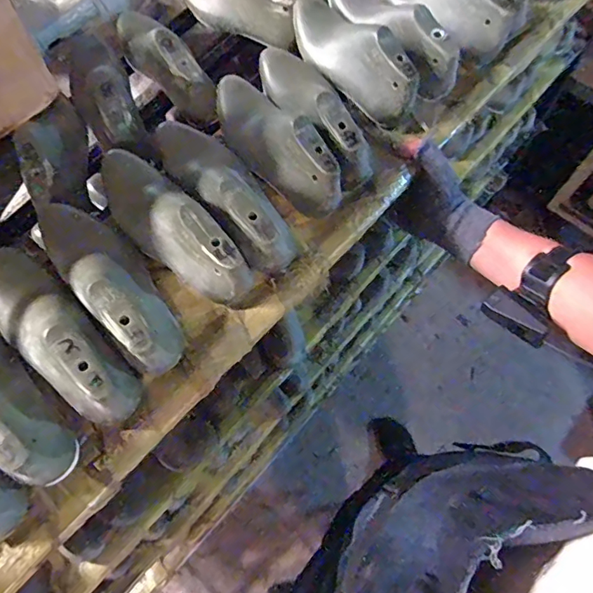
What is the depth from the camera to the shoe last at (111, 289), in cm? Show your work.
Opposite edges: (49, 203), (173, 368)
Actual size parallel to the image plane ~ 21.1 cm
Size in pixels = sqrt((173 - 49)**2 + (368 - 203)**2) = 206 px
Focal length ~ 480 px
Depth = focal length * actual size / size in pixels = 480 * 21.1 / 206 = 49.2 cm
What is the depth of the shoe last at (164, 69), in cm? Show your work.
Opposite edges: (116, 22), (216, 116)
Actual size parallel to the image plane ~ 19.6 cm
Size in pixels = sqrt((216 - 116)**2 + (116 - 22)**2) = 137 px
Depth = focal length * actual size / size in pixels = 480 * 19.6 / 137 = 68.7 cm
